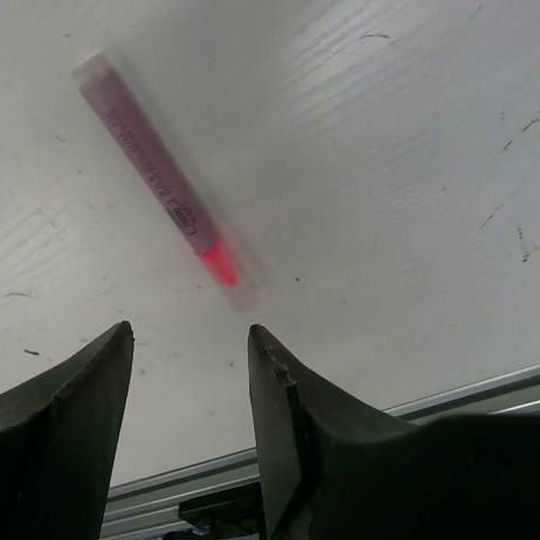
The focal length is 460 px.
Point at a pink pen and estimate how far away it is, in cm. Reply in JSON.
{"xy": [106, 92], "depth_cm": 15.6}
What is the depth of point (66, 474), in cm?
8.3
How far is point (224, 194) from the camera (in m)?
0.18
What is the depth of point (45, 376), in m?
0.10
